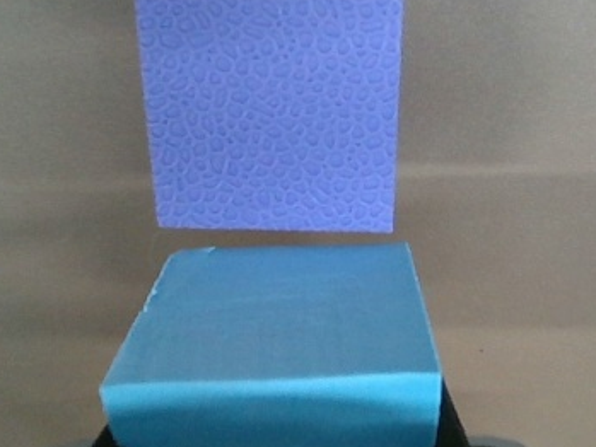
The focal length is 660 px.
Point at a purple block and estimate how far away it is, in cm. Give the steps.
Location: (272, 98)
Edges: (144, 97), (398, 101)
Span in pixels = √((398 − 144)² + (101 − 97)²) = 254 px
True span ≈ 6.3 cm
Distance from the camera = focal length × true span / span in pixels = 660 × 6.3 / 254 = 16.4 cm
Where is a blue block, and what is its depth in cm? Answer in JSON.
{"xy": [279, 364], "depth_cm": 12.2}
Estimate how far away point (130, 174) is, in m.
0.24
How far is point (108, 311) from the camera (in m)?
0.26
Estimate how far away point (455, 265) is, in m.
0.25
